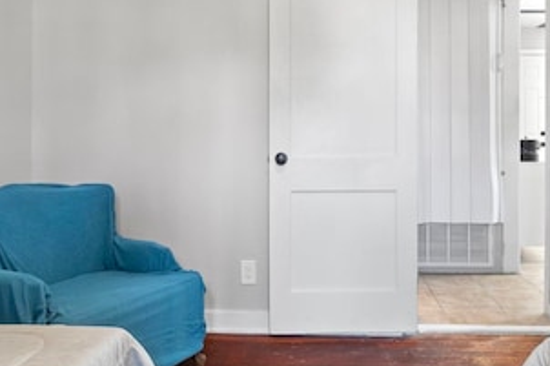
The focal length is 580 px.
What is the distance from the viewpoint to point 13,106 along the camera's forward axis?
9.87ft

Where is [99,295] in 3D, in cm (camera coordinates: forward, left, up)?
(238, 67, -43)

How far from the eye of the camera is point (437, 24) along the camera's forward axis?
421 cm

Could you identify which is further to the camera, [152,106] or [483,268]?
[483,268]

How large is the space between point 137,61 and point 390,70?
132cm

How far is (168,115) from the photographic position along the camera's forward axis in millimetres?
3083

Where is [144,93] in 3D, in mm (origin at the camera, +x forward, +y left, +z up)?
(3084, 668, 473)

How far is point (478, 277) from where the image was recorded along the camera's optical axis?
4.29 m

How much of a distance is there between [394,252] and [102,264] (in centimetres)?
142

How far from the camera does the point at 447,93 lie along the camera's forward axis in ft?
14.0

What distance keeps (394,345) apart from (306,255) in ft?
2.03

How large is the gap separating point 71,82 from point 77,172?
467mm

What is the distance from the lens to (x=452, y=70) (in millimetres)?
4237

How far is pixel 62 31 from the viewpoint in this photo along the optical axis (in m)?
3.11

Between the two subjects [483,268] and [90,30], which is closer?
[90,30]

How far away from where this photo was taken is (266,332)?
3112mm

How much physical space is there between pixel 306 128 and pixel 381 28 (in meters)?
0.64

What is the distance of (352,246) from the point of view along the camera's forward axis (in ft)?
9.90

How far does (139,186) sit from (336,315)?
1224 mm

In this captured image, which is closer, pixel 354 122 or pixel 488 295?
pixel 354 122

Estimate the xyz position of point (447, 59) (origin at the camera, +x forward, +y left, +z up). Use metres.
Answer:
(4.24, -1.31, 0.94)
